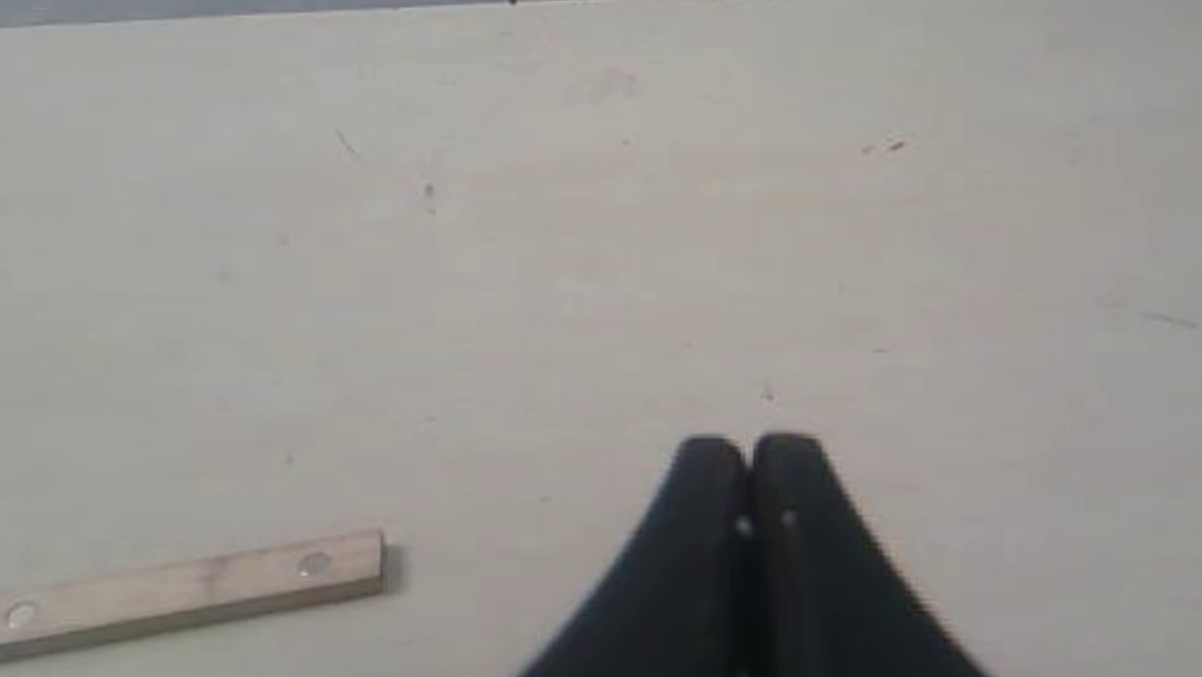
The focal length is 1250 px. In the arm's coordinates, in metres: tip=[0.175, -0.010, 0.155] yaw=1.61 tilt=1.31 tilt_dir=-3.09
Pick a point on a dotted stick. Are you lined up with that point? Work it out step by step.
Dotted stick: at (168, 594)
Going straight down, the gripper lands: below the picture
Offset right in the picture ≈ -0.160 m
Offset up in the picture ≈ 0.136 m
Picture right, in the arm's axes = (cos(yaw), sin(yaw)) = (cos(1.61), sin(1.61)) = (-0.039, 0.999)
Picture up, in the arm's axes = (-sin(yaw), cos(yaw)) = (-0.999, -0.039)
Move = offset right * picture right + offset up * picture up = -0.160 * (-0.039, 0.999) + 0.136 * (-0.999, -0.039) = (-0.130, -0.165) m
Goal = tip + move = (0.175, -0.010) + (-0.130, -0.165) = (0.045, -0.175) m
Length of the move = sqrt((-0.130)^2 + (-0.165)^2) = 0.210 m
Lined up (within 0.02 m)? 0.210 >= 0.02, so no
